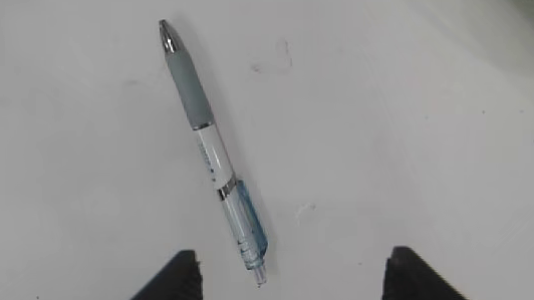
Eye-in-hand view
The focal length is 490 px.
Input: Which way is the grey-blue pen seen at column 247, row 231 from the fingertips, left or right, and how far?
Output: 2.1 cm to the left
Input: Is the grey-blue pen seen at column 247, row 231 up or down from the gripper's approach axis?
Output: down
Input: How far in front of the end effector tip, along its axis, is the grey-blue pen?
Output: ~12.8 cm
